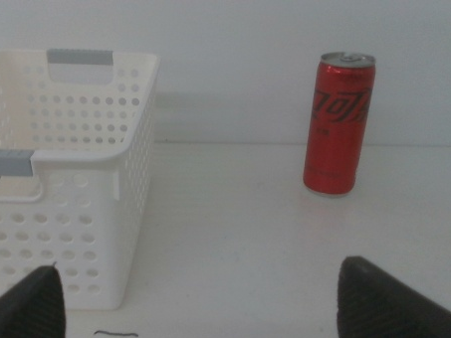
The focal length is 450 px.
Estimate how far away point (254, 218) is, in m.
0.467
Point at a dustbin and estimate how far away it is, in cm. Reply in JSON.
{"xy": [116, 189], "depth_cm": 28.6}
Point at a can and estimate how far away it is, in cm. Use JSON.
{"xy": [340, 123], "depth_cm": 45.5}
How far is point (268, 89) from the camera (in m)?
0.604
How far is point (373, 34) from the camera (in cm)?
56.5
